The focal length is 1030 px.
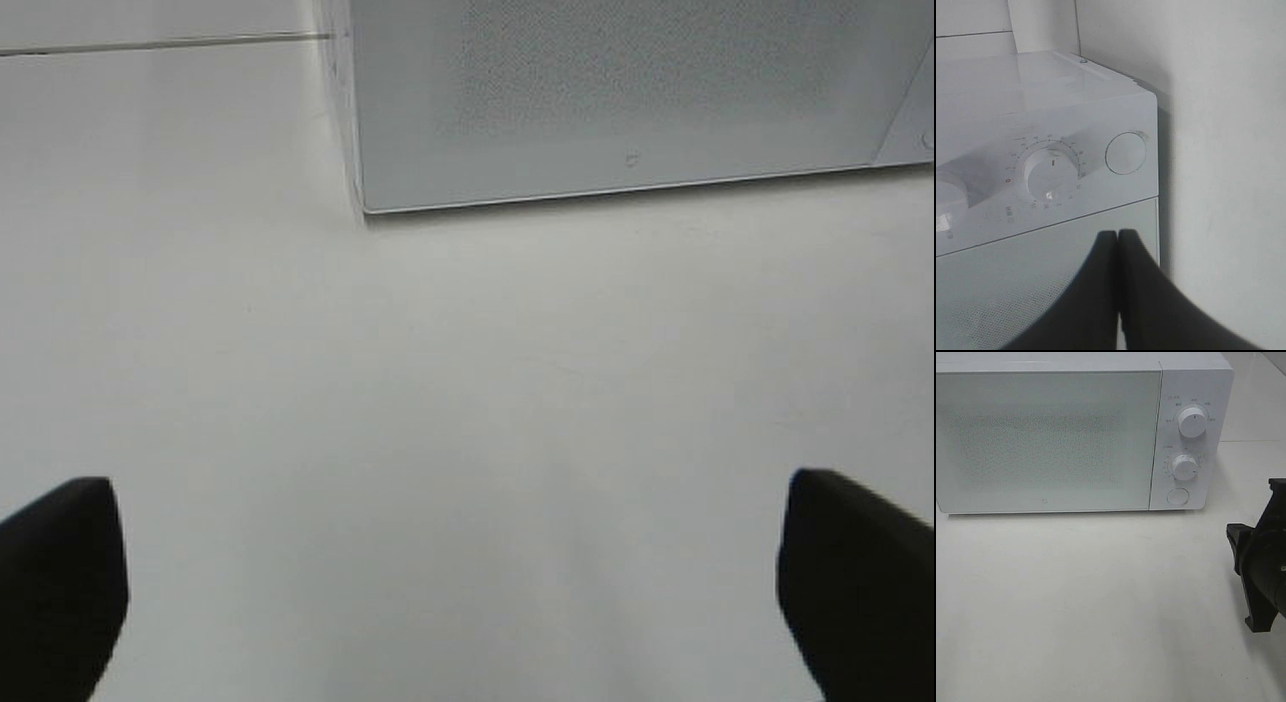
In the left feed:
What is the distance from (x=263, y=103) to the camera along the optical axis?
1.924 ft

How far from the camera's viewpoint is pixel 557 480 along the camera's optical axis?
1.297ft

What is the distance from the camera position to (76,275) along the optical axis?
18.46 inches

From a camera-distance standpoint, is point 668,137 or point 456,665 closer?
point 456,665

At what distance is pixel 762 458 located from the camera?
403 mm

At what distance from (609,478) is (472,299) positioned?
0.350 feet

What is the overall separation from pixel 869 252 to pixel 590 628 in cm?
24.3

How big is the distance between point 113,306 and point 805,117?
0.323 metres

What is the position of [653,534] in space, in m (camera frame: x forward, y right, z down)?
(0.381, 0.068, 0.067)

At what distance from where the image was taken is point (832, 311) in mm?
461

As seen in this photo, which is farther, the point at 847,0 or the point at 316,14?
the point at 316,14

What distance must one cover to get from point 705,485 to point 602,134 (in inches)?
6.61

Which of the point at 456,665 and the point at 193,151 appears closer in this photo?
the point at 456,665

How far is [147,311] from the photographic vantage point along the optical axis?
45.3 centimetres

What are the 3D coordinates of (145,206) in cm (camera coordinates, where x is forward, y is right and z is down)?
(50.9, -15.7, -7.0)

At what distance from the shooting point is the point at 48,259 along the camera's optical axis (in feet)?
1.565

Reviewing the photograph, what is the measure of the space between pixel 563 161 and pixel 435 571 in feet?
0.670

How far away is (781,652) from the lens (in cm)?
35.1

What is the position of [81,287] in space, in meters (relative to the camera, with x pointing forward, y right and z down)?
(0.463, -0.171, -0.028)

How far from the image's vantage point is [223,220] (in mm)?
503

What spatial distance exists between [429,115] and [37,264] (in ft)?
0.629
